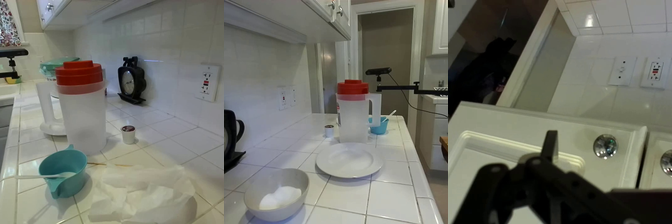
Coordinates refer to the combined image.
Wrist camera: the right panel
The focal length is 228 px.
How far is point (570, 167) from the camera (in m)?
0.302
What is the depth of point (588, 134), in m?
0.310
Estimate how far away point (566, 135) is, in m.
0.323
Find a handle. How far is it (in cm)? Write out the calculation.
Pixel: (606, 146)
Opposite edges: (596, 155), (614, 137)
Span in the image = sqrt((614 - 596)^2 + (155 - 137)^2) = 25 px
Real span ≈ 3.1 cm
Distance = focal length * real span / span in the image = 228 * 3.1 / 25 = 28.3 cm
